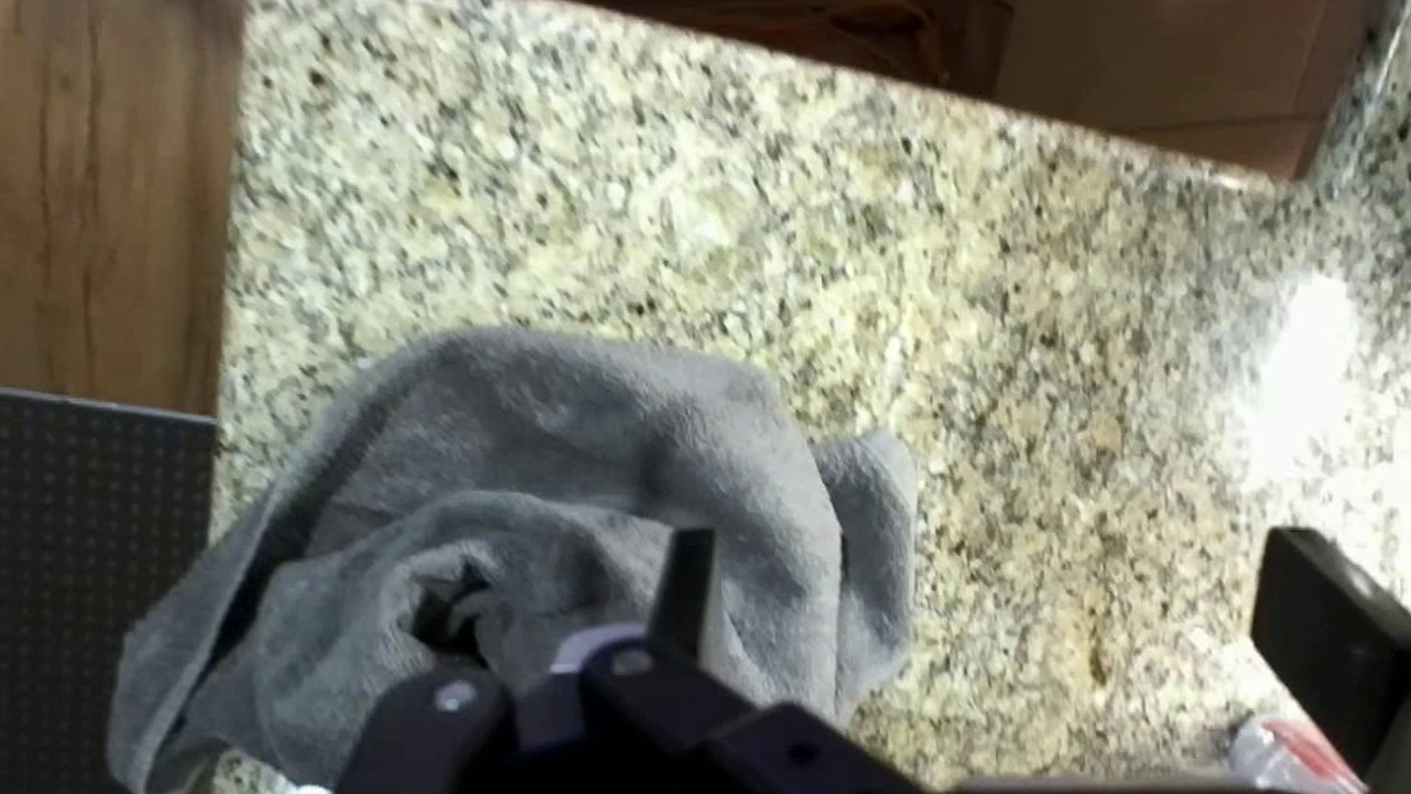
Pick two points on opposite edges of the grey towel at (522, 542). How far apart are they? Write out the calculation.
True span ≈ 37.7 cm
Endpoints: (166, 594), (905, 488)
Span in the image = √((905 − 166)² + (594 − 488)²) = 747 px
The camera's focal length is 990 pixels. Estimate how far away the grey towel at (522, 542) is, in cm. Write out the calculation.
Depth = focal length × true span ÷ span in the image = 990 × 37.7 ÷ 747 = 50.0 cm
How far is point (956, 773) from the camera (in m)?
0.627
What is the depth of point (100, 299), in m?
1.247
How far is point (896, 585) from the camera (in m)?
0.537
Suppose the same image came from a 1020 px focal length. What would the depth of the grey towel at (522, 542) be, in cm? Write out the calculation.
Depth = focal length × true span ÷ span in the image = 1020 × 37.7 ÷ 747 = 51.5 cm
